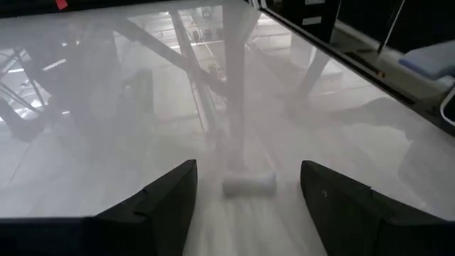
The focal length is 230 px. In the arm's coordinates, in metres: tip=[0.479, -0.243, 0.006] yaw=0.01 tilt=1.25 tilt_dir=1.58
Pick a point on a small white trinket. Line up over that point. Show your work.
Small white trinket: pixel (249, 184)
Going straight down, the gripper lands at: (250, 173)
Offset right in the picture: about -0.001 m
Offset up in the picture: about -0.006 m
Picture right, in the arm's axes = (cos(yaw), sin(yaw)) = (cos(0.01), sin(0.01)) = (1.000, 0.010)
Picture up, in the arm's axes = (-sin(yaw), cos(yaw)) = (-0.010, 1.000)
Move = offset right * picture right + offset up * picture up = -0.001 * (1.000, 0.010) + (-0.006) * (-0.010, 1.000) = (-0.001, -0.006) m
Goal = tip + move = (0.479, -0.243) + (-0.001, -0.006) = (0.478, -0.249) m
Distance to move = sqrt((-0.001)^2 + (-0.006)^2) = 0.006 m
Lined up before moving (within 0.02 m)? 0.006 < 0.02, so yes
